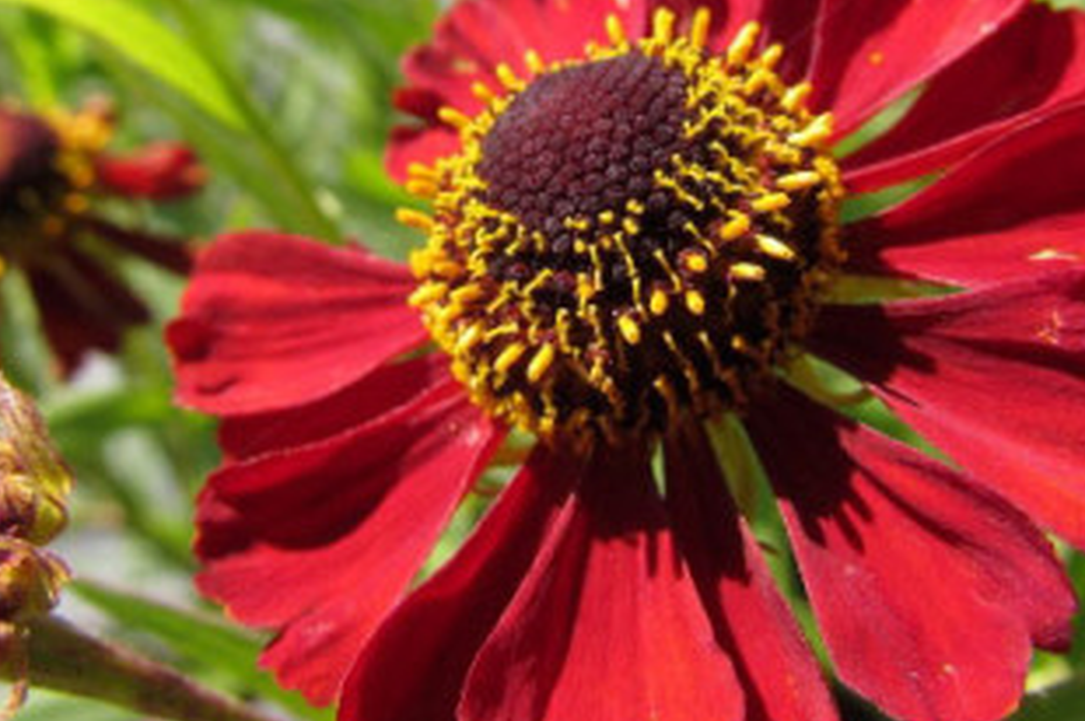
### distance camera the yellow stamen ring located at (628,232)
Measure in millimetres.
Around 117 mm.

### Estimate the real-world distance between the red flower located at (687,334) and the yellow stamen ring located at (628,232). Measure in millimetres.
Around 6 mm.

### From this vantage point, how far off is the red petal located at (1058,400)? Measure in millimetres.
Around 113 mm.

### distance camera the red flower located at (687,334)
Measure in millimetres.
Around 117 mm.

